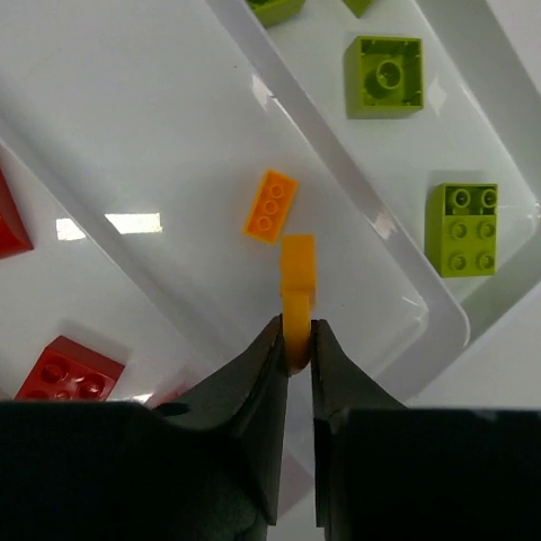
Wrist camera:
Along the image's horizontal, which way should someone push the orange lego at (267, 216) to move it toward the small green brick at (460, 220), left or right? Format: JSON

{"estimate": "right"}

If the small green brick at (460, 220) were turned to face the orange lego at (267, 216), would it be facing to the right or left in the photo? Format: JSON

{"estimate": "left"}

